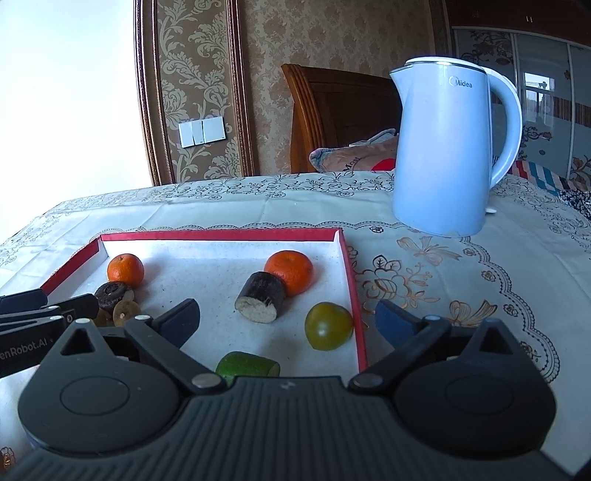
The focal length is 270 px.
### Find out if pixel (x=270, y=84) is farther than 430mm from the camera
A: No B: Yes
B

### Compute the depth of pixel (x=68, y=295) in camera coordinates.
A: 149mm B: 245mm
B

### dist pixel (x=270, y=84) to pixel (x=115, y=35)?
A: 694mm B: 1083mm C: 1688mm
A

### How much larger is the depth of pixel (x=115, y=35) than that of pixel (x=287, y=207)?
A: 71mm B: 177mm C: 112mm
B

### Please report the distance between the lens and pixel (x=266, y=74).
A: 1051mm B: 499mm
A

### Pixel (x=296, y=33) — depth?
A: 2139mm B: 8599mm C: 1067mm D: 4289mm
C

